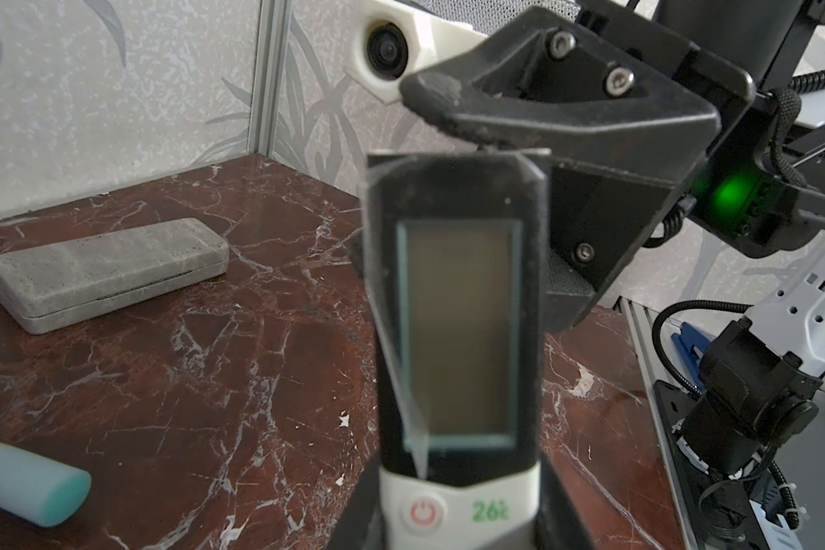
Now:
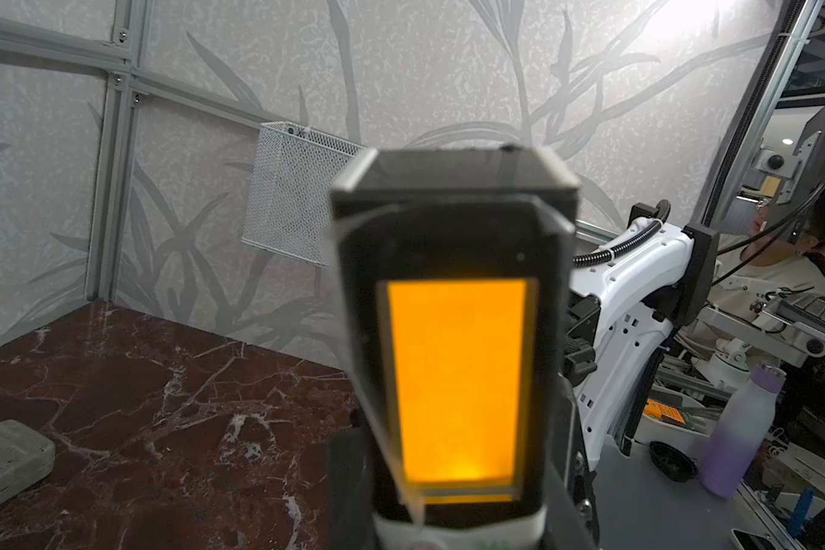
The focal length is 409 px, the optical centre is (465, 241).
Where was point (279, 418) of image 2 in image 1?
hidden
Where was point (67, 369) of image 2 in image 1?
[236, 199]
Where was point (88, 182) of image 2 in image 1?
[252, 31]
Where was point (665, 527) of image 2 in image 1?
out of view
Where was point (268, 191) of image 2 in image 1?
hidden
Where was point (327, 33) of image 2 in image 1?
out of view
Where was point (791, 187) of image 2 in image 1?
out of view
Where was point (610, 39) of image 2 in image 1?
out of view
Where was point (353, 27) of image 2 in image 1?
out of view
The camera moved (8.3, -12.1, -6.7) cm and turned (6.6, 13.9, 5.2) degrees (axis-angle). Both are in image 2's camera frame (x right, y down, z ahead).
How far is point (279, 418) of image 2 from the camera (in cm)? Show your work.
In image 1: hidden, so can't triangulate
Estimated depth ≈ 60.1 cm
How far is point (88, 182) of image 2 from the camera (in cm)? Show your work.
In image 1: (252, 31)
Lens distortion: small, but non-square pixels can throw off triangulation
Estimated depth ≈ 67.2 cm
